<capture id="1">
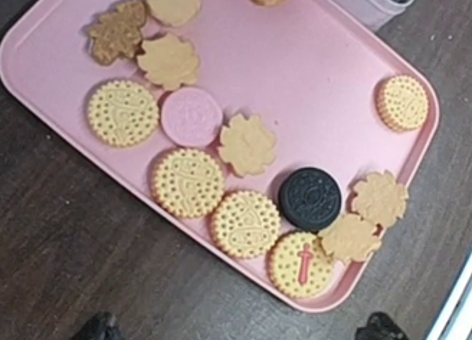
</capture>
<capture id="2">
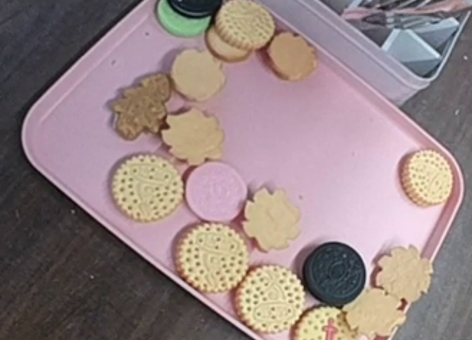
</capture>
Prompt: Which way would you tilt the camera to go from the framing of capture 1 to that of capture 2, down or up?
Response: Up

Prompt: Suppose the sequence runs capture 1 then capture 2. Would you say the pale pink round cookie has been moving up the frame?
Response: No

